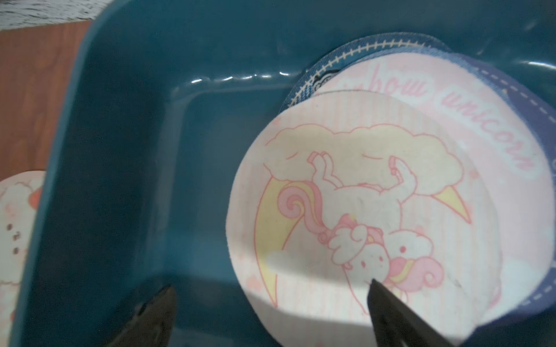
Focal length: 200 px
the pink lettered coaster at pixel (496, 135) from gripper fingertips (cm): 16
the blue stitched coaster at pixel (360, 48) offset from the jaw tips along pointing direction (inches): 4
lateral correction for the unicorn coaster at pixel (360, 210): right
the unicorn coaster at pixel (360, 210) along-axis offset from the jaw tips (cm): 4
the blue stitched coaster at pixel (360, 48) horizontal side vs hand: right
